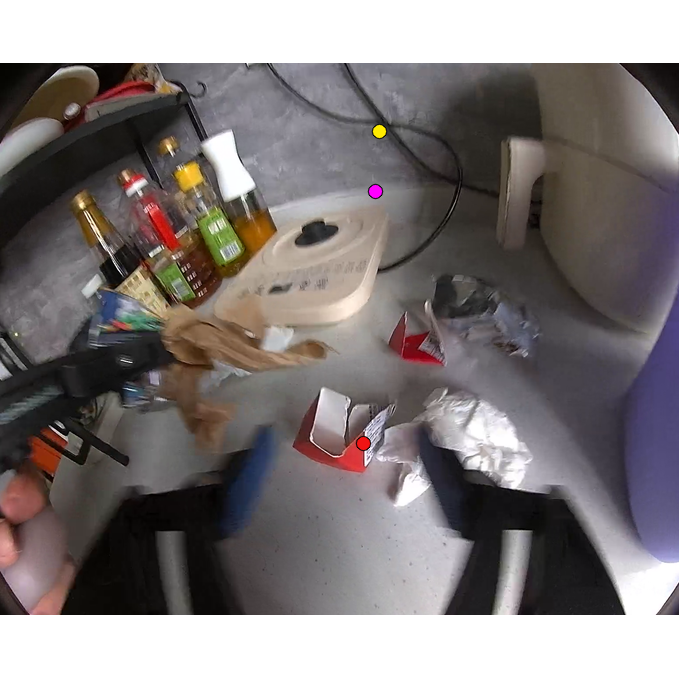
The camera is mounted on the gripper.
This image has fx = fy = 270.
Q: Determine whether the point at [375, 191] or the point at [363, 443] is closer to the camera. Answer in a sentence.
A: The point at [375, 191] and the point at [363, 443] differ in depth, and the closer of them is the point at [363, 443].
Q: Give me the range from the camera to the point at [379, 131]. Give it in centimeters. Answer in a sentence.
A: The estimated depth of the point at [379, 131] from the camera is 27.4 centimeters.
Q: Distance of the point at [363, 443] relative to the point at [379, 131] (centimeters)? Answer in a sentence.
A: The point at [379, 131] and the point at [363, 443] sit about 35.8 centimeters from each other.
